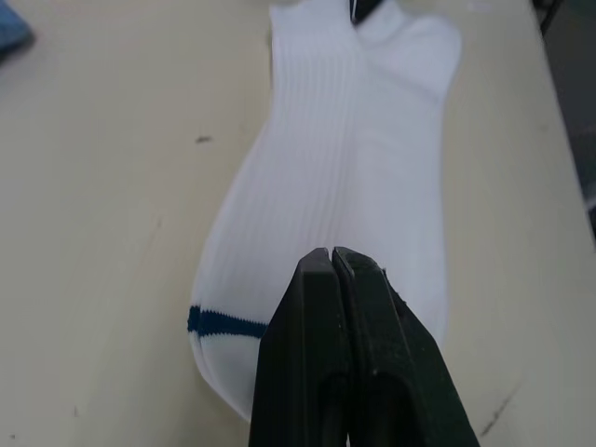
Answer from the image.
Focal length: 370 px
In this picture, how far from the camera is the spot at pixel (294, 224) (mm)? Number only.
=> 131
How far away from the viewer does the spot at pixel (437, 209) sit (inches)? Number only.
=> 5.9
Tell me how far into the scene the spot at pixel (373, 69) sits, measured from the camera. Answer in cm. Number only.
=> 18.0
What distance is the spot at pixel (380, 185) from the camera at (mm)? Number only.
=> 145
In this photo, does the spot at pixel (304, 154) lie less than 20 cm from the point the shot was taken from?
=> yep
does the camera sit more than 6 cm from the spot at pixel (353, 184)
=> yep
